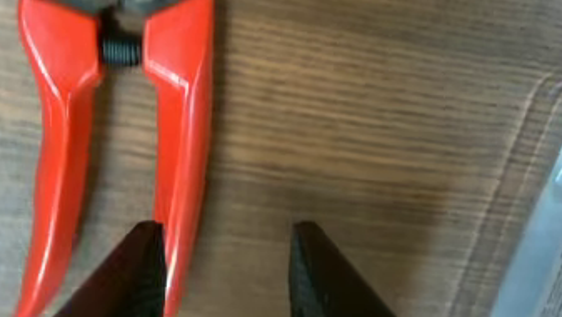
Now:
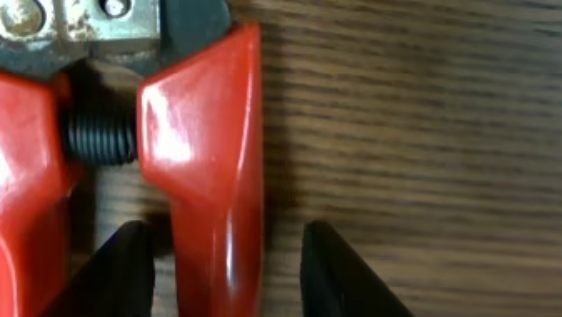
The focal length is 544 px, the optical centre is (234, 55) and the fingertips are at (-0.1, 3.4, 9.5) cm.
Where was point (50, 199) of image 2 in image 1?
[90, 81]
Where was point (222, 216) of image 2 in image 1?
[188, 98]
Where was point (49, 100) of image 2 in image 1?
[93, 26]
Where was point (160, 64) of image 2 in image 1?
[158, 7]
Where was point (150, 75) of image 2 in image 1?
[151, 14]
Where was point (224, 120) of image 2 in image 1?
[191, 42]
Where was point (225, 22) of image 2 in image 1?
out of view
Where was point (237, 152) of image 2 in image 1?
[198, 61]
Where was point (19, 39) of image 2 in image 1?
out of view
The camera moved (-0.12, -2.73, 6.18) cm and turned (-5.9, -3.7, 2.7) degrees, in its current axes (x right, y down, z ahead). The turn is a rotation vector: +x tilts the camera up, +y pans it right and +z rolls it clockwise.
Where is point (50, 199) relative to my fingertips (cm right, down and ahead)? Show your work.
Match in image 1: (90, 81)
Lens distortion: small
Corrected for the turn = (90, 81) rotated by (5.9, 3.7, -2.7) degrees = (127, 31)
Parallax in y = 31 − 199 = -168 px
Pixels from centre = 31 − 55 = -24 px
Depth = (focal length × move down − pixels from centre × move ahead) / parallax = (544 × (-2.73) − (-24) × 6.18) / (-168) = (-1485.12 − (-148.32)) / (-168) = -1336.8 / (-168) = 8.0 cm
Right of the camera = (x − centre x) × depth / focal length = (50 − 234) × 8.0 / 544 = -2.7 cm
Down from the camera = (y − centre y) × depth / focal length = (199 − 55) × 8.0 / 544 = 2.1 cm
From the fingertips = (right, down, depth) − fingertips = (-2.7, 2.1, 8.0) − (-0.1, 3.4, 9.5) = (-2.6, -1.3, -1.5) cm
Between the fingers? maybe
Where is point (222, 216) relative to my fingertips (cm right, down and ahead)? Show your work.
Match in image 1: (188, 98)
Lens distortion: small
Corrected for the turn = (188, 98) rotated by (5.9, 3.7, -2.7) degrees = (224, 43)
Parallax in y = 43 − 216 = -173 px
Pixels from centre = 43 − 55 = -12 px
Depth = (focal length × move down − pixels from centre × move ahead) / parallax = (544 × (-2.73) − (-12) × 6.18) / (-173) = (-1485.12 − (-74.16)) / (-173) = -1410.96 / (-173) = 8.2 cm
Right of the camera = (x − centre x) × depth / focal length = (222 − 234) × 8.2 / 544 = -0.2 cm
Down from the camera = (y − centre y) × depth / focal length = (216 − 55) × 8.2 / 544 = 2.4 cm
From the fingertips = (right, down, depth) − fingertips = (-0.2, 2.4, 8.2) − (-0.1, 3.4, 9.5) = (-0.1, -1.0, -1.3) cm
Between the fingers? maybe
